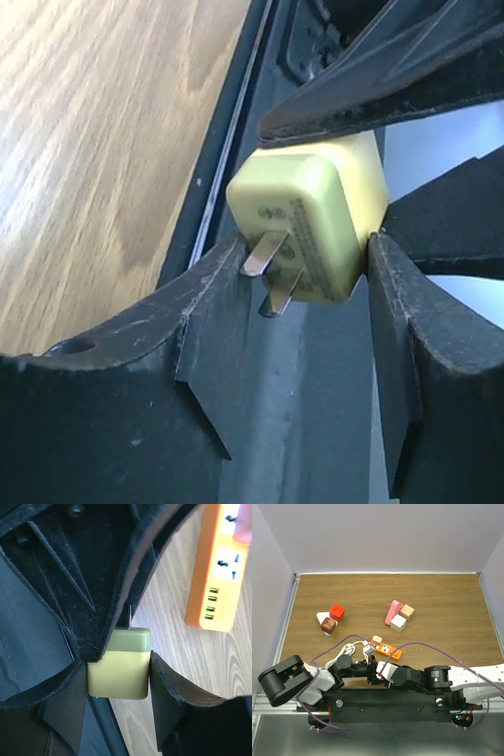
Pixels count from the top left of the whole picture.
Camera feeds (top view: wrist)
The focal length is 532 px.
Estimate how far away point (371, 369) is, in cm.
30.8
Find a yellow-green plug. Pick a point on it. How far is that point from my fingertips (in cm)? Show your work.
Where the fingertips would meet: pixel (310, 244), depth ~ 14.9 cm
Yellow-green plug: pixel (308, 217), depth ~ 12.6 cm
Ahead = object depth - fingertip depth = 12.6 - 14.9 = -2.3 cm
Right of the fingertips ~ 0.0 cm
Down from the fingertips ~ -0.9 cm
Distance = sqrt(ahead**2 + right**2 + down**2) = sqrt((-2.3)**2 + 0.0**2 + (-0.9)**2) = 2.5 cm
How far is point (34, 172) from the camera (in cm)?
19.8
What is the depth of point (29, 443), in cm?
4.3
